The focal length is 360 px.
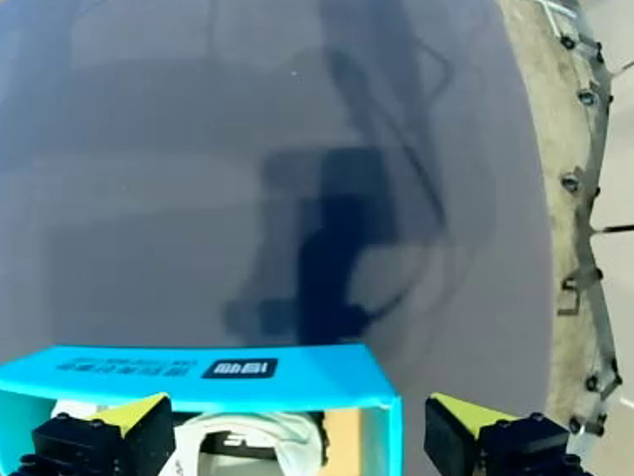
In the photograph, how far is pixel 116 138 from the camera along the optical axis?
349mm

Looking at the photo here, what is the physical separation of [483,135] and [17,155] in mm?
589

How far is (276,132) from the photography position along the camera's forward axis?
35.3 cm

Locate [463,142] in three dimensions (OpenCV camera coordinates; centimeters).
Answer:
(16.0, -10.7, 35.8)

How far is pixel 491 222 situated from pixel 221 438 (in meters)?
0.350

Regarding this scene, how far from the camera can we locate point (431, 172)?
35.4 cm

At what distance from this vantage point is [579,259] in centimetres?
112.5

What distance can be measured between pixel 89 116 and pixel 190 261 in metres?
0.228

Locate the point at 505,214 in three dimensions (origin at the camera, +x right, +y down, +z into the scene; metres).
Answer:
(0.207, -0.029, 0.353)

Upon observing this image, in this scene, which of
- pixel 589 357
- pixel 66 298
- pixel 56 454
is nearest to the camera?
pixel 56 454

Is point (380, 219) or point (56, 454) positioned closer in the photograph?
point (56, 454)

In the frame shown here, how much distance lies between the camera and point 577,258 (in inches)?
44.30

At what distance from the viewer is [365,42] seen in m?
0.364

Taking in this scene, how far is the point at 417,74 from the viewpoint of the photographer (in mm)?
362

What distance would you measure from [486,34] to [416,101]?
0.541 ft

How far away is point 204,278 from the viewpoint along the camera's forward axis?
340mm

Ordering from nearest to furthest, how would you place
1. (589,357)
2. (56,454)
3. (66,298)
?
1. (56,454)
2. (66,298)
3. (589,357)

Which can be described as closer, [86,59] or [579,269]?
[86,59]

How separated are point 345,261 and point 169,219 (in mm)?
185

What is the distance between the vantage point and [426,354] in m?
0.340

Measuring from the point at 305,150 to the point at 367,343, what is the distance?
20.3cm

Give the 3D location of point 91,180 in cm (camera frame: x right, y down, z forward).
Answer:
(-25.6, -7.0, 34.5)

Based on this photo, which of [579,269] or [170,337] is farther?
[579,269]
